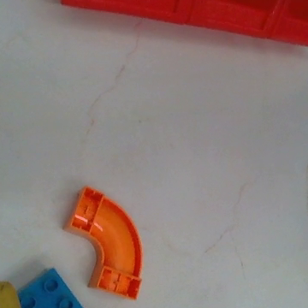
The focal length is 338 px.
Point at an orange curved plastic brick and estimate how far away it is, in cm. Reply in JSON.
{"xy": [107, 242], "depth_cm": 24.6}
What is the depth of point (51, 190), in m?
0.244
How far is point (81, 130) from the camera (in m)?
0.269
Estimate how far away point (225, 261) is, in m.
0.312
